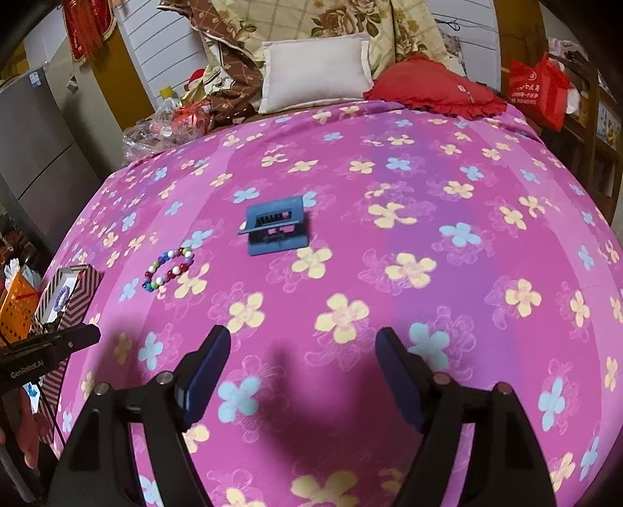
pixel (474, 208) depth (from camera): 0.212 m.
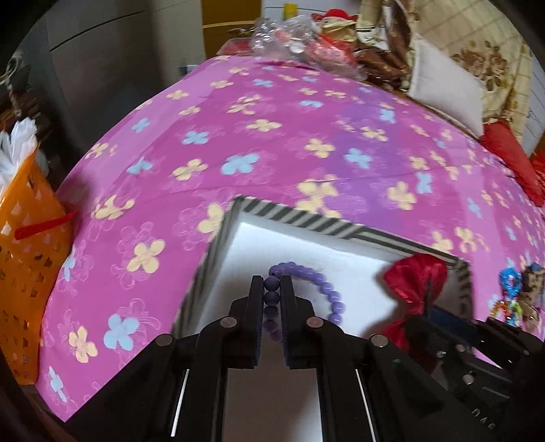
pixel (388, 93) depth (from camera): 0.426 m.
